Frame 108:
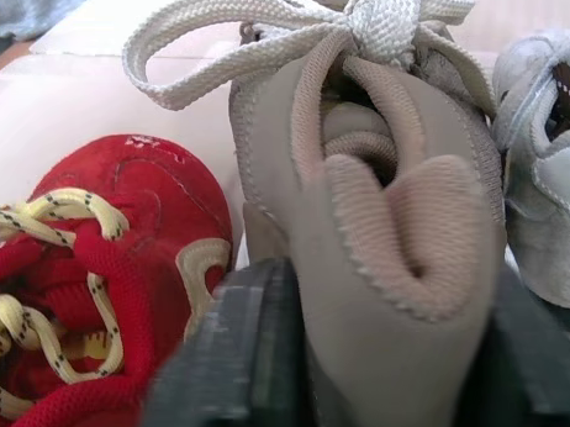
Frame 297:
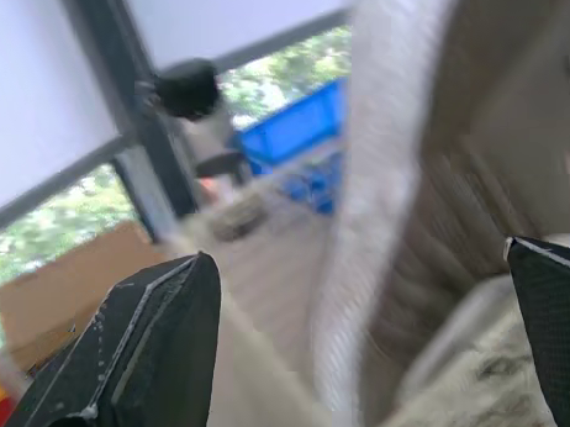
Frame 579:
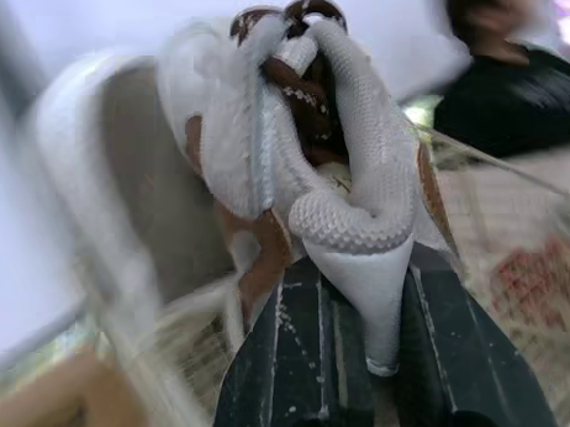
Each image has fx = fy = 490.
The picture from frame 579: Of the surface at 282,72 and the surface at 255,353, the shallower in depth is the surface at 255,353.
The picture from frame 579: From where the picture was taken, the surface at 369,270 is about 2.7 in away.
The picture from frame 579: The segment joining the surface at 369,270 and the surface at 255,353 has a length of 0.8 in.
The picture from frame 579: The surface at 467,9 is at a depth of 38.3 in.
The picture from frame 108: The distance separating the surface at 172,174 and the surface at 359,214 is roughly 5.1 in.
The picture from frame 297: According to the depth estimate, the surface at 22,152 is 26.4 in from the camera.
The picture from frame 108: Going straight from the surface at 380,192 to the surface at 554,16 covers 12.7 in.
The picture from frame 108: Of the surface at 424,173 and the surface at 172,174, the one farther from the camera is the surface at 172,174.
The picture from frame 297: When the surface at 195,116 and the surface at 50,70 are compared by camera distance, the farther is the surface at 50,70.
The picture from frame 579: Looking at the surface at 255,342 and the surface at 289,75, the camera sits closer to the surface at 255,342.
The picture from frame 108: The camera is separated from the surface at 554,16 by 12.3 in.
